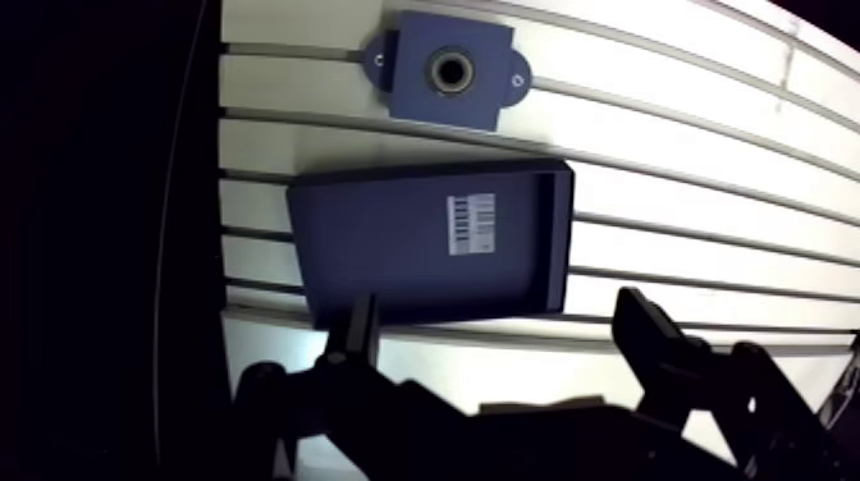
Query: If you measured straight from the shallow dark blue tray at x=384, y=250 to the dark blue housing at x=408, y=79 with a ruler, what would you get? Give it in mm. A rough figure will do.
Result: 141 mm
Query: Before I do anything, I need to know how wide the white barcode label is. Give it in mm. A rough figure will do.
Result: 37 mm
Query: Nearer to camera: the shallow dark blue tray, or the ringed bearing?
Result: the ringed bearing
